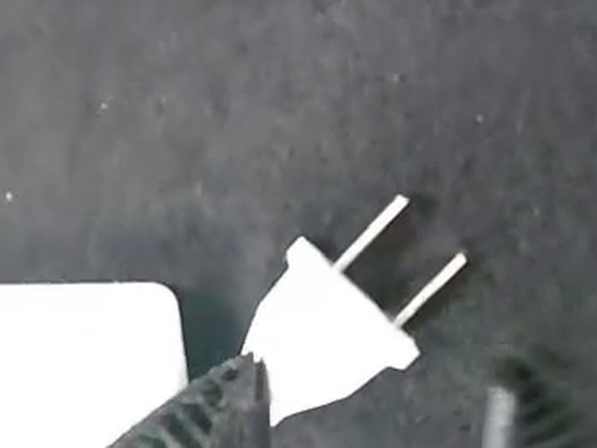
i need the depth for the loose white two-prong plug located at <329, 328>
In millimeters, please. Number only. 125
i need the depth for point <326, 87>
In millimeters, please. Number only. 120
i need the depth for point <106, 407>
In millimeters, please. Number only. 127
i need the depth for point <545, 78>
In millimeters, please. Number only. 115
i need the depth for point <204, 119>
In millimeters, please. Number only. 125
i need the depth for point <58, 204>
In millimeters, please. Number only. 132
